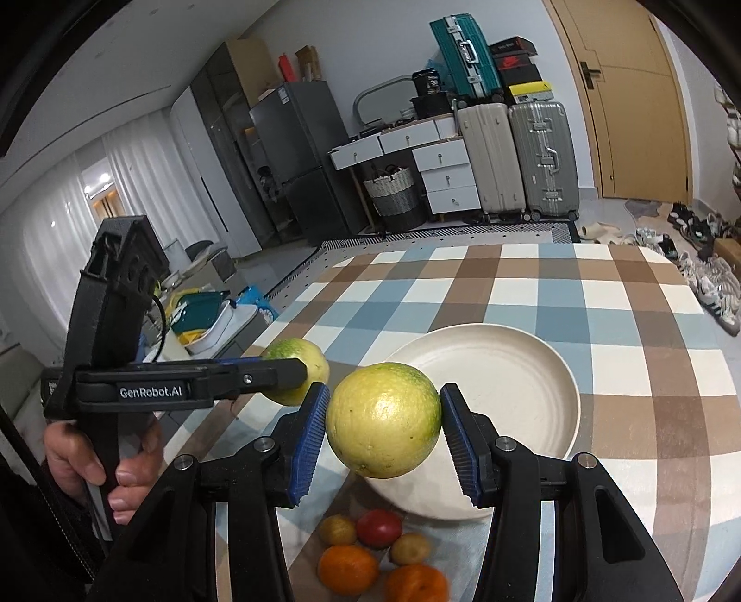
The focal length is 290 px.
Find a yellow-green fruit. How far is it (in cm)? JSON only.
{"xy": [384, 419], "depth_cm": 9.6}
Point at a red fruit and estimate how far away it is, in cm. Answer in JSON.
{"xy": [379, 528], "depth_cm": 15.6}
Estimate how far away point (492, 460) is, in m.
0.072
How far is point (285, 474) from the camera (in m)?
0.067
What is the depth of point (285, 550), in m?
0.173
